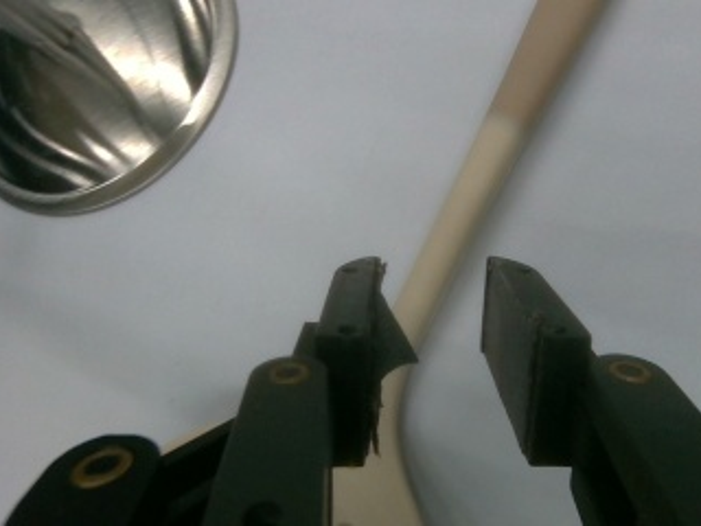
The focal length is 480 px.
> What depth would a depth sensor at the camera report for the spot at pixel <581, 292>?
Approx. 15.5cm.
> Give me the depth of the spot at pixel <132, 299>.
Approx. 20.4cm.
> The spot at pixel <623, 112> closer than 8cm to the lens?
No.
